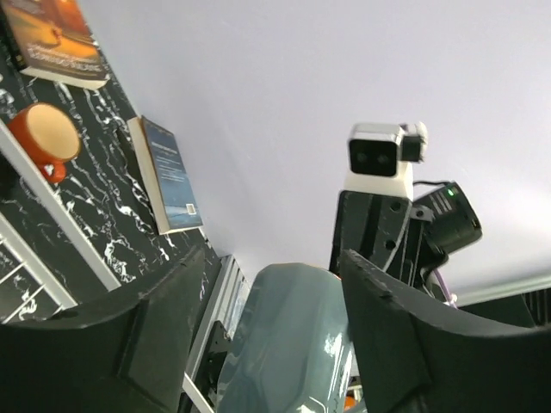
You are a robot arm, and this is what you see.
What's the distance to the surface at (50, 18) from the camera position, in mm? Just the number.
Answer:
456
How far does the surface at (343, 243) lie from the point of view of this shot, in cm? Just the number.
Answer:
26.9
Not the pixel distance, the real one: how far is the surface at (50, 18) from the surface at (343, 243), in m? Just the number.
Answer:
0.501
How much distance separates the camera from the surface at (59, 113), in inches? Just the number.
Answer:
14.7
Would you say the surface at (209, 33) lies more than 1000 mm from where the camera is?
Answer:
No
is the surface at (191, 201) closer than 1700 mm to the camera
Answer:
Yes
